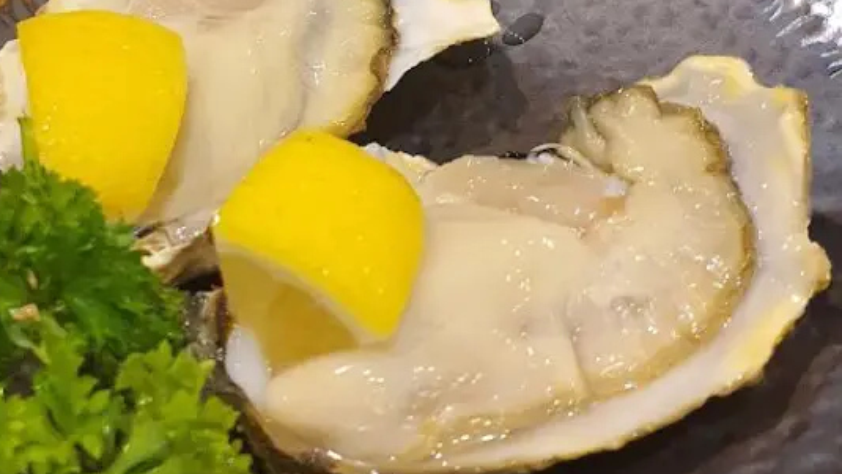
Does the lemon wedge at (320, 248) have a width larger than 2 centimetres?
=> yes
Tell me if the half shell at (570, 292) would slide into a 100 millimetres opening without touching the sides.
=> yes
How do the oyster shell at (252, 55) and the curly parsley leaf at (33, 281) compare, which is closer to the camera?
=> curly parsley leaf
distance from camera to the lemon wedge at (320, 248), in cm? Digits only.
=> 26.8
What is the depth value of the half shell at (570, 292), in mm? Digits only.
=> 284
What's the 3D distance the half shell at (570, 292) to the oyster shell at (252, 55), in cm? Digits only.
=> 8.7
